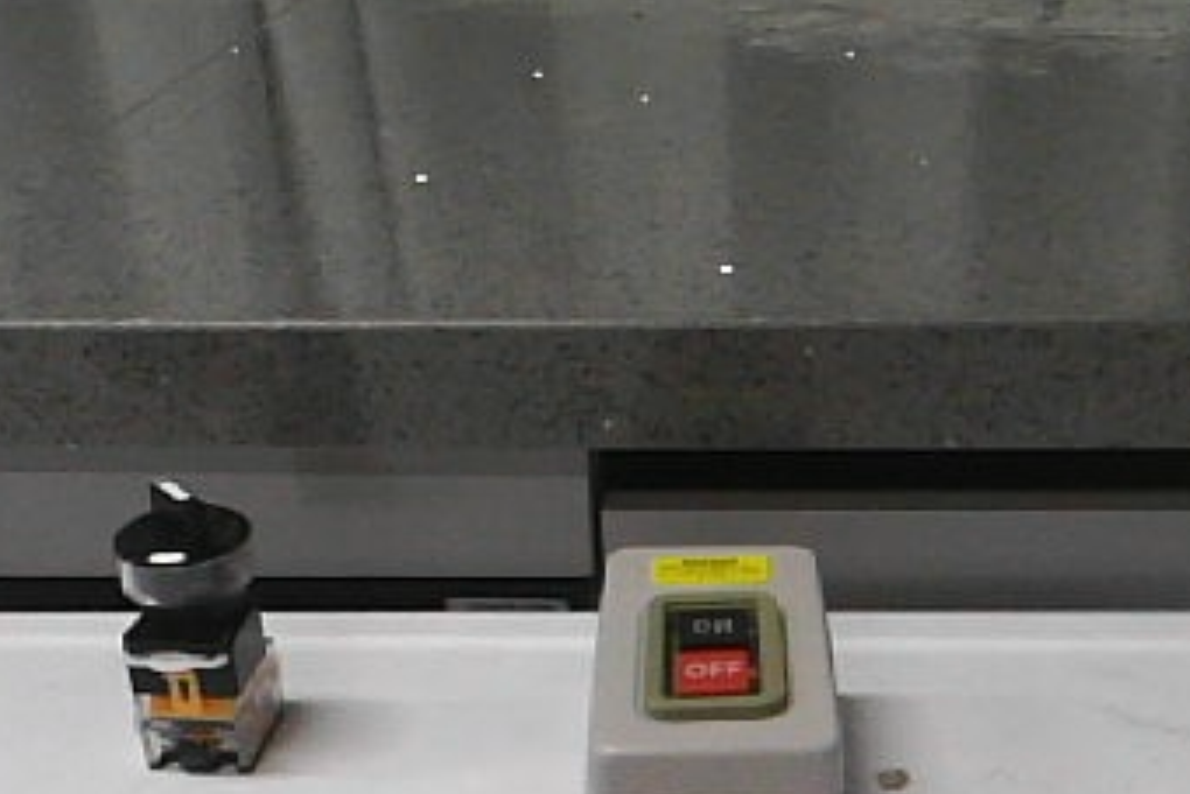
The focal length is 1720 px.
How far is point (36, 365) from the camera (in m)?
0.50
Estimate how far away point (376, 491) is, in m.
0.53
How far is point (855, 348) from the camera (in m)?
0.48
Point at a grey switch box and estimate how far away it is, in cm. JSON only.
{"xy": [715, 743], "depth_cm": 37.6}
